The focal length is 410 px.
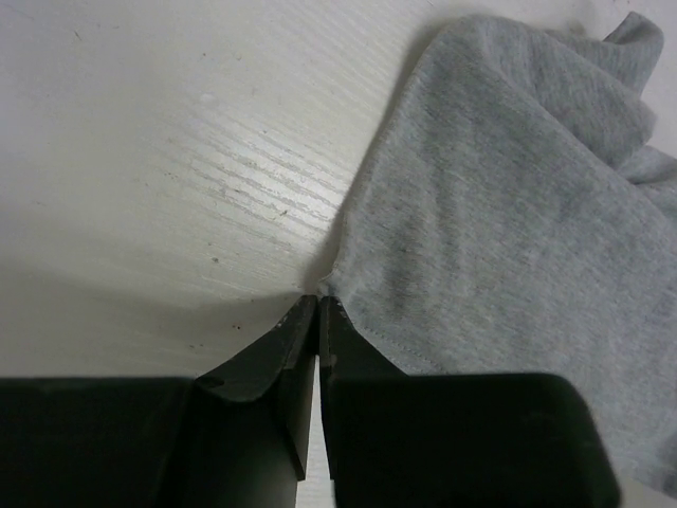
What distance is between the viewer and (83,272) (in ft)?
0.39

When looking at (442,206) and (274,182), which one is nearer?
(274,182)

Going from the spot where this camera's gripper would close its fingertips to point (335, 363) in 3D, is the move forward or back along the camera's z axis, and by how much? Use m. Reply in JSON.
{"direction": "back", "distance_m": 0.065}

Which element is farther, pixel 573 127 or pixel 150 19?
pixel 573 127

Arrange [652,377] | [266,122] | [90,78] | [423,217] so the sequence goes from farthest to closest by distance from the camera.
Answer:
[652,377], [423,217], [266,122], [90,78]

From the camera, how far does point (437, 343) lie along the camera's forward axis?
6.42 inches

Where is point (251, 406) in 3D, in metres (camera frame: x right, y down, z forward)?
(-0.008, 0.015, 0.041)

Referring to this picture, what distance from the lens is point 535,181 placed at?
0.17 meters

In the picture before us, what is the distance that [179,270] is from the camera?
129 mm

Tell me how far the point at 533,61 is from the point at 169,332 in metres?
0.17

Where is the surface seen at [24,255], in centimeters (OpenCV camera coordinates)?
(-8.3, -0.1, 11.0)

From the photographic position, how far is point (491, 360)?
17.6 cm

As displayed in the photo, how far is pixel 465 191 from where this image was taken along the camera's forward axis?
164 millimetres

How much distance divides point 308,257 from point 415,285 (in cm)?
4.2

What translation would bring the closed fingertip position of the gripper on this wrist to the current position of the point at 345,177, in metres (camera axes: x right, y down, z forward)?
(0.010, -0.047, 0.002)

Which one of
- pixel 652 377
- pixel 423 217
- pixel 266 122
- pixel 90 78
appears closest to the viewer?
pixel 90 78

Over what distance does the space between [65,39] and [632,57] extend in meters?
0.21

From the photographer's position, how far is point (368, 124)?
15.4 cm

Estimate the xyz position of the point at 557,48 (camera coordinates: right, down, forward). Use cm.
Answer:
(9.1, -8.5, 16.3)

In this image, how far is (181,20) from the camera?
4.73 inches

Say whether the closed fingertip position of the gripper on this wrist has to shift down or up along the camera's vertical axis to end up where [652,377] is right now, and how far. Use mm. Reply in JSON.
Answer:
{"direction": "down", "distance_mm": 49}

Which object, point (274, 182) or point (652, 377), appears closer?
point (274, 182)

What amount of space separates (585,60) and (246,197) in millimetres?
149

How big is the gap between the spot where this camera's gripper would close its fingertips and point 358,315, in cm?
1.6

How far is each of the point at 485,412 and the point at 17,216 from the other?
0.12 m

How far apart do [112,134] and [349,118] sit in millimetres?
78

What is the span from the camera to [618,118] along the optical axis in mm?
173
